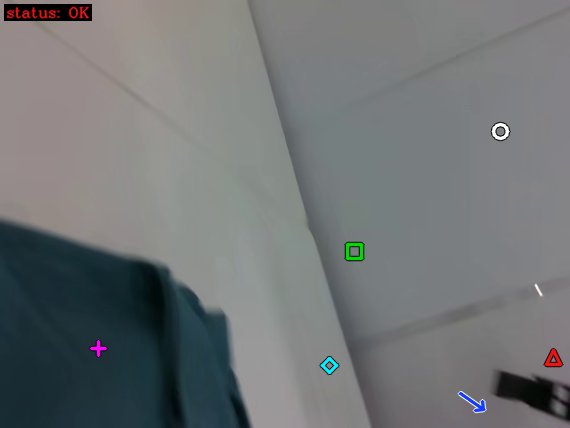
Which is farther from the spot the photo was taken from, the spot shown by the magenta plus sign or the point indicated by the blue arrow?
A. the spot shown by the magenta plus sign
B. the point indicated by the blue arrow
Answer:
B
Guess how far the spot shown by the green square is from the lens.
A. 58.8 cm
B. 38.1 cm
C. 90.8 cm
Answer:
C
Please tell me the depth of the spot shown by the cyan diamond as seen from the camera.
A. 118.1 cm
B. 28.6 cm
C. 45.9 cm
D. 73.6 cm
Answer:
D
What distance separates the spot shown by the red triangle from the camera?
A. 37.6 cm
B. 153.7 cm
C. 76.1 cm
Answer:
C
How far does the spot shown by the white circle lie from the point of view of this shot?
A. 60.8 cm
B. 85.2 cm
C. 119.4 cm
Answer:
B
